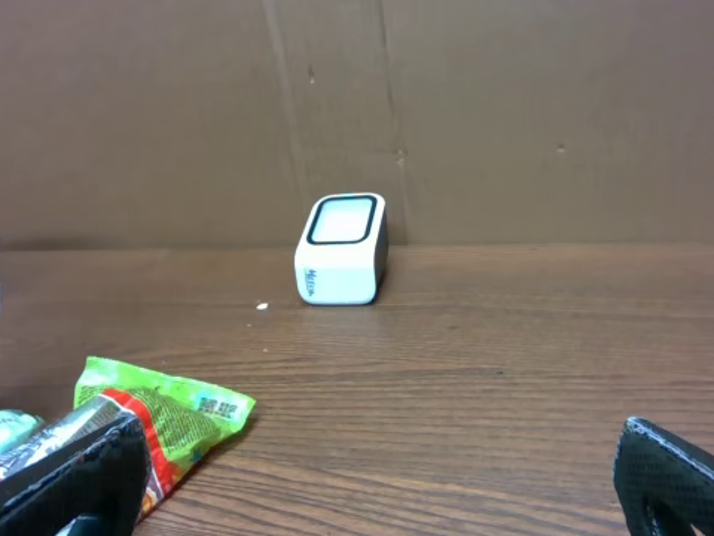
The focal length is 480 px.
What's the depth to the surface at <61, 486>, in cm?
Roughly 7.3 cm from the viewpoint.

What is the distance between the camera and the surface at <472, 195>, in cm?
Roughly 60.6 cm.

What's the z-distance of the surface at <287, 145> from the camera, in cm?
It's roughly 65.9 cm from the lens.

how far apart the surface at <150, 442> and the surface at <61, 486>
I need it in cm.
Around 28.3 cm.

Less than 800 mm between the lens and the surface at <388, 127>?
Yes.

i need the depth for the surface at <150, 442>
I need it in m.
Approximately 0.327 m.

